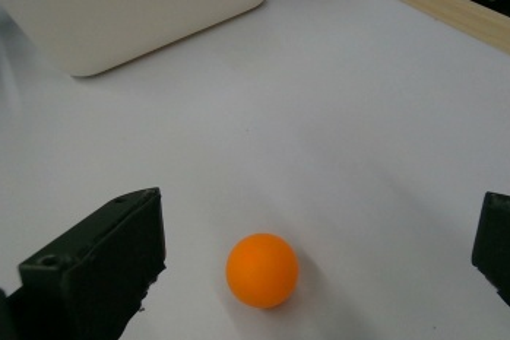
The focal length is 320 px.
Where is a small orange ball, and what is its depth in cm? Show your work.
Position in the image: (262, 264)
Edges: (262, 234), (262, 307)
Span in pixels = 307 - 234 = 73 px
Actual span: about 3.8 cm
Distance = focal length * actual span / span in pixels = 320 * 3.8 / 73 = 16.7 cm
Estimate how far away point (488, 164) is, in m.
0.233
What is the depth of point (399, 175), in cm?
23.2
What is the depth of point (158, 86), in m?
0.302
